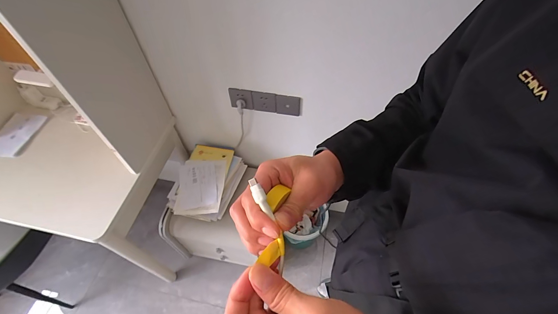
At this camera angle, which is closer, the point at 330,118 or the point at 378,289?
the point at 378,289

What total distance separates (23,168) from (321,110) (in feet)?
3.504

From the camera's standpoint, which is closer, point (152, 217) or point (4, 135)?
point (4, 135)

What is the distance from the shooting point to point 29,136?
1011 mm

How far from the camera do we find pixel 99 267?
4.566 ft

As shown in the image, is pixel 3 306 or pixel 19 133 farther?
pixel 3 306

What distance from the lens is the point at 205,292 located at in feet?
4.423

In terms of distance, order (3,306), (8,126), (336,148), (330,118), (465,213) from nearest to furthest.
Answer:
(465,213) → (336,148) → (330,118) → (8,126) → (3,306)

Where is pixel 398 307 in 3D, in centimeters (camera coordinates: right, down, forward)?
(14.6, 18.5, 32.9)

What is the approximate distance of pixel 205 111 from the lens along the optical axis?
1200mm

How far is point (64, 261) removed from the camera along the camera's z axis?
1.379m

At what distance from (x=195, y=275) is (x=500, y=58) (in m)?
1.482

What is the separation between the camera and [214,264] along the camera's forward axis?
55.39 inches

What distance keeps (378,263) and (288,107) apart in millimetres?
667

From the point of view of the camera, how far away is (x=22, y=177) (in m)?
0.916

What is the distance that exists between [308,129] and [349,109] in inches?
6.64

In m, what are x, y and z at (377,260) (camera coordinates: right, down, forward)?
(0.141, 0.149, 0.385)

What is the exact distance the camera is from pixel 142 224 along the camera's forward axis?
5.157ft

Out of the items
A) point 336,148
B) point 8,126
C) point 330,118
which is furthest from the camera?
point 8,126

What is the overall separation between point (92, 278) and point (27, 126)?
84.2 centimetres

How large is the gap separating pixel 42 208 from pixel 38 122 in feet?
1.317

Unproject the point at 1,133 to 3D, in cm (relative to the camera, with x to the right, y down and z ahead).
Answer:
(-111.7, -9.6, 106.4)

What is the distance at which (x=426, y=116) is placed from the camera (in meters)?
0.380
